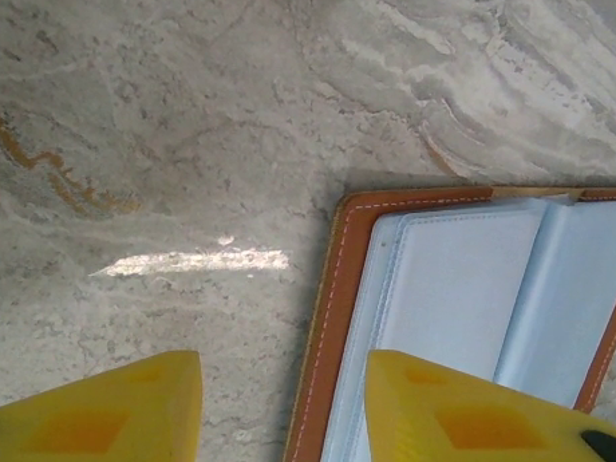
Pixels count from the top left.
What forward distance along the gripper's pointing direction separates the fingertips from the brown card holder at pixel (359, 210)? I need it in millimeters. No need to be exact.
43 mm
Side offset from my fingertips to the brown card holder at pixel (359, 210)? I need it in millimeters. No need to be exact.
Right: 18 mm
How far above or below the gripper's pointing line does the brown card holder at pixel (359, 210) sit in the in-hand camera? I need it in millimeters. No need to be exact.
Up: 11 mm
